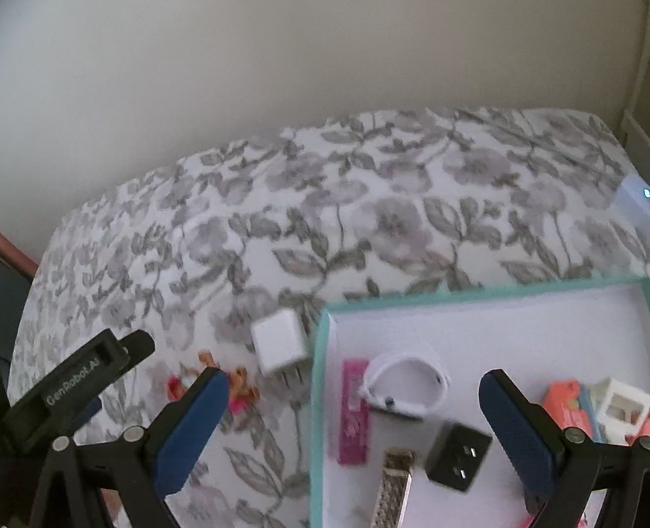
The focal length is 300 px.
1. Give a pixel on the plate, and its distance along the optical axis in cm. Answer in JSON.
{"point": null, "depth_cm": null}
2. If I'm looking through this camera, how far away is the pink strip, in cm? Answer in JSON.
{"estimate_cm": 20.0}
3. Please report the distance between the lens and the point at (508, 64). I need it in cm. Answer in JSON.
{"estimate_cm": 30.7}
4. Locate the teal-rimmed white tray and estimate the distance from the camera (cm). Answer in JSON.
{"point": [319, 426], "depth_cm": 19.2}
5. I'm wondering how far the point at (366, 107) is from the point at (576, 234). I need it in cm. Answer in JSON.
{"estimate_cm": 33.8}
